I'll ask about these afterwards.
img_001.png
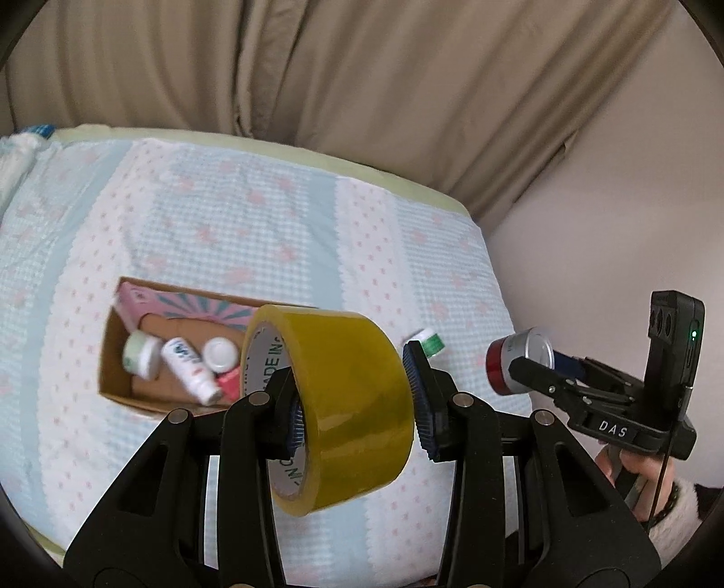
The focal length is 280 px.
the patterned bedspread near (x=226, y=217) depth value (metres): 0.516
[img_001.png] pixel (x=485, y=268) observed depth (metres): 0.795
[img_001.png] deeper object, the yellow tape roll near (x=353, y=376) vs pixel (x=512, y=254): pixel (x=512, y=254)
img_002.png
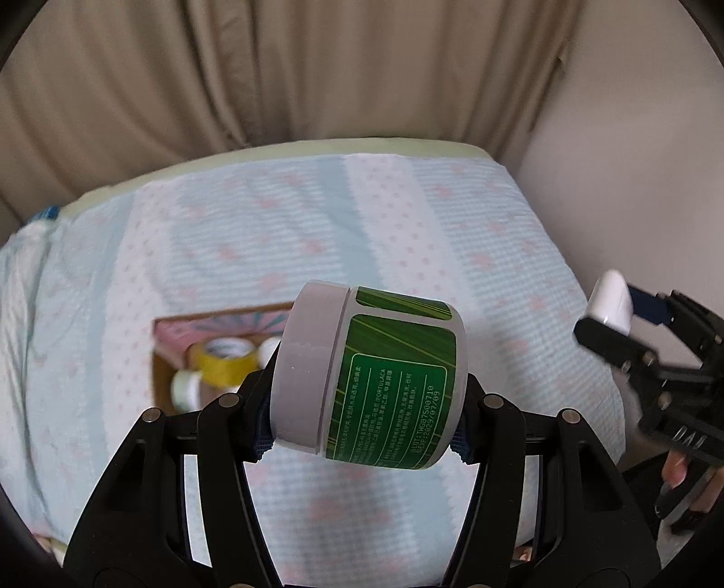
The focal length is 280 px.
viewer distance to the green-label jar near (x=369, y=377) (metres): 0.069
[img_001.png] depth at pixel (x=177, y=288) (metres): 0.326
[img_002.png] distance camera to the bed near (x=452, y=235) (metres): 0.590
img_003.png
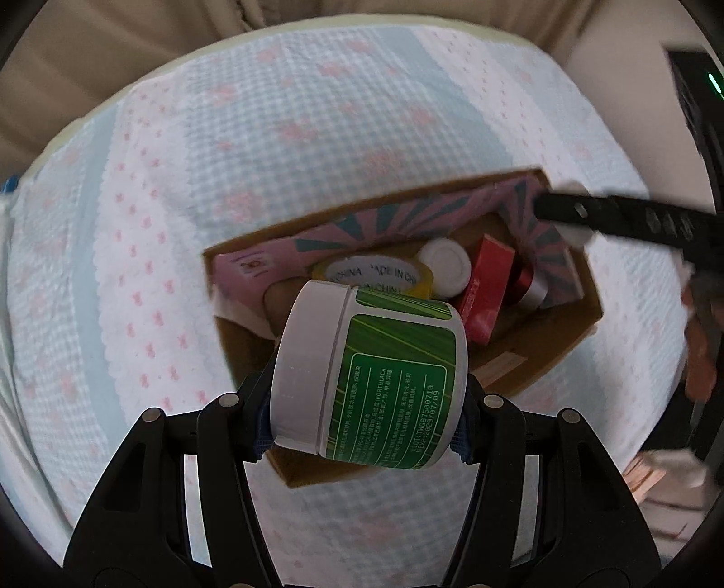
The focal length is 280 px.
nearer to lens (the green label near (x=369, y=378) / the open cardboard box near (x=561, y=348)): green label
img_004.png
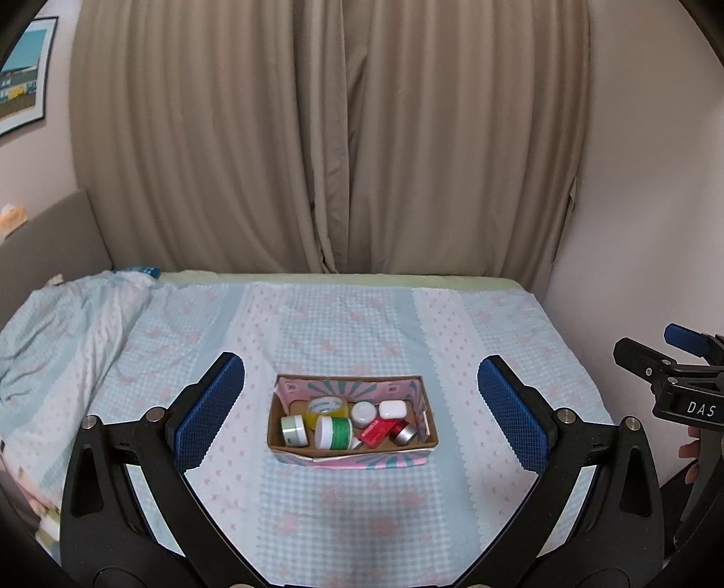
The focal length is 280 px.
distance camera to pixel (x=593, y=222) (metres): 0.759
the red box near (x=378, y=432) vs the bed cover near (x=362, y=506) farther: red box
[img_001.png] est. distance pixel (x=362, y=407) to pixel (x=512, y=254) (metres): 1.013
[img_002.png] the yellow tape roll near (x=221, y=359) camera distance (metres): 0.339
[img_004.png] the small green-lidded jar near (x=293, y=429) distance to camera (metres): 0.472
